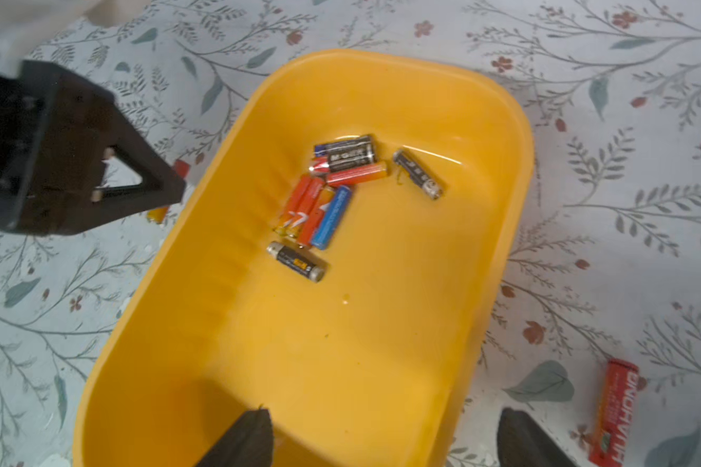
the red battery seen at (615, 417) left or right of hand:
right
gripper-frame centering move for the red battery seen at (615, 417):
right by 10.9 centimetres; down by 6.0 centimetres
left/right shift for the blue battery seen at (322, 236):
left by 4.2 centimetres
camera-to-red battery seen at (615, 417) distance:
16.7 centimetres
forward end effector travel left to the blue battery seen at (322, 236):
14.6 centimetres
